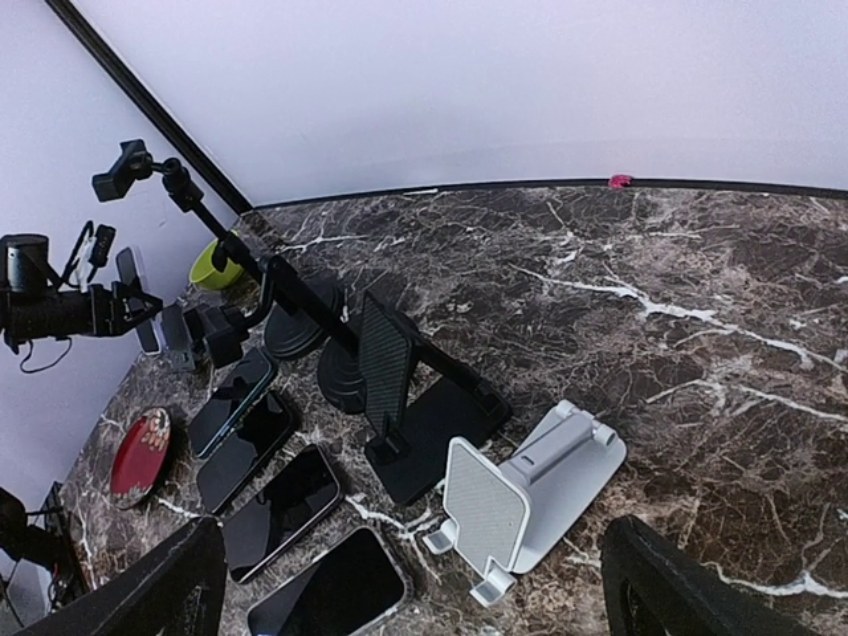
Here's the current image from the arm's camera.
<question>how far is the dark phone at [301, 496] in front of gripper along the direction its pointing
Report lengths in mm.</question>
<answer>205 millimetres</answer>
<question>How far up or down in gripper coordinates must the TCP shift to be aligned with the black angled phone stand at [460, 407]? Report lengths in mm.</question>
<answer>125 millimetres down</answer>
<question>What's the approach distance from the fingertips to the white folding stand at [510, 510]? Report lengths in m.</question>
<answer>0.091 metres</answer>
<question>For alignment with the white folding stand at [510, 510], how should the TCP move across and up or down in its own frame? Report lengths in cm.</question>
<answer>5.0 centimetres to the right, then 9.5 centimetres down</answer>
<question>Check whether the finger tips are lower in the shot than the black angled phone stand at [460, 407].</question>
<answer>yes</answer>
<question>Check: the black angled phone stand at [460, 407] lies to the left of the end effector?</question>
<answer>no</answer>
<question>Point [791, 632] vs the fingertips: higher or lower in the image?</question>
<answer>lower</answer>
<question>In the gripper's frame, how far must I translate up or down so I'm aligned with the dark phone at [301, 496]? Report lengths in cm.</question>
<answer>21.3 centimetres down</answer>
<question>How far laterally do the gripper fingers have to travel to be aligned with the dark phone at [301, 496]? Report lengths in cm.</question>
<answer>9.8 centimetres to the left</answer>
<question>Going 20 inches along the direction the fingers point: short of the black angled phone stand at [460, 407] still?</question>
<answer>no</answer>
